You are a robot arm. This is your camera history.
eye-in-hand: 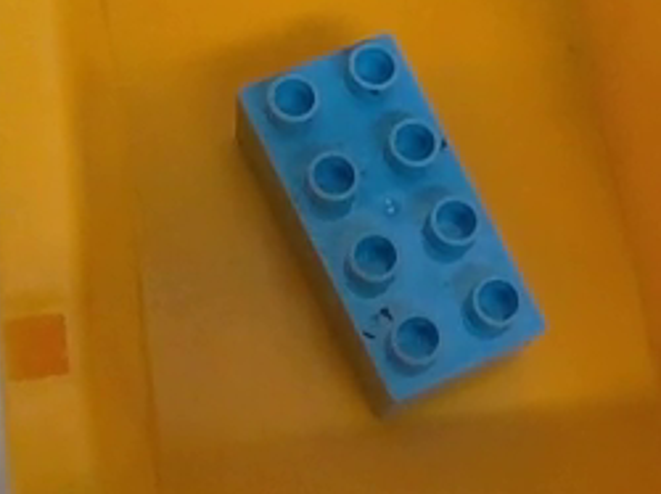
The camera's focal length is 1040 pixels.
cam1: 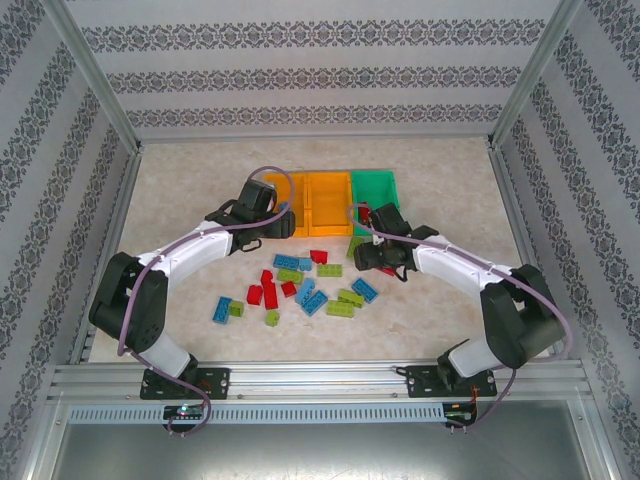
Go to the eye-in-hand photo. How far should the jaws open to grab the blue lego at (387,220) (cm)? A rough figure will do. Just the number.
3
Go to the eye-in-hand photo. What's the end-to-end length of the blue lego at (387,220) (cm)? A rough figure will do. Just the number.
6
